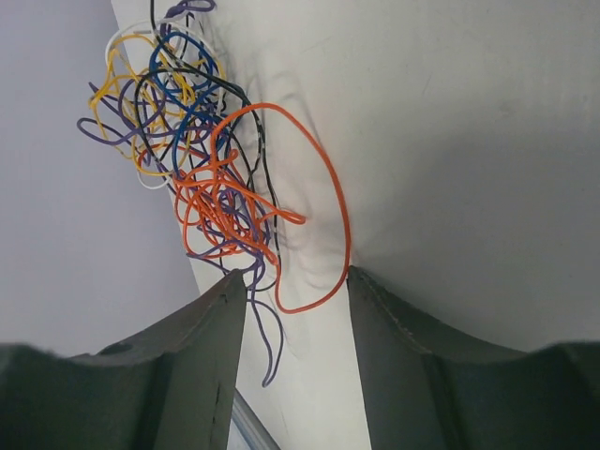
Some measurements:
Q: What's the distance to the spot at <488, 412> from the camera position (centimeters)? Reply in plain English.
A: The spot at <488, 412> is at a depth of 4.7cm.
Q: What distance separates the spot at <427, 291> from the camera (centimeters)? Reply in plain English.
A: The range from the camera to the spot at <427, 291> is 11.8cm.
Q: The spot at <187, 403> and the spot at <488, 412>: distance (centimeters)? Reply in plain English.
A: The spot at <187, 403> and the spot at <488, 412> are 5.3cm apart.
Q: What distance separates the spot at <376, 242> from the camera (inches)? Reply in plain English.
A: The range from the camera to the spot at <376, 242> is 5.2in.
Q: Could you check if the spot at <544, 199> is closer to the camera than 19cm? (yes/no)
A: yes
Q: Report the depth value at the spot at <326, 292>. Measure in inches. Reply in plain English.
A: The z-distance from the camera to the spot at <326, 292> is 7.0in.
